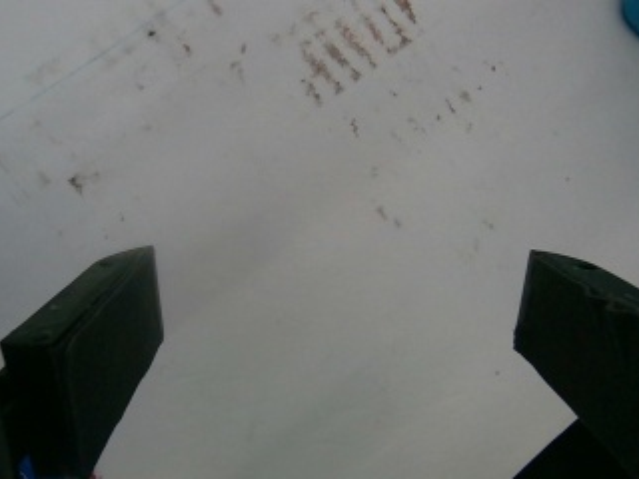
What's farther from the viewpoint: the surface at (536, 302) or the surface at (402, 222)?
surface at (402, 222)
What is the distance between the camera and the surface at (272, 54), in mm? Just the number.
206
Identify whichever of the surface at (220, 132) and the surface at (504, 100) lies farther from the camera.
surface at (504, 100)
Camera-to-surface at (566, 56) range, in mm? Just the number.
245
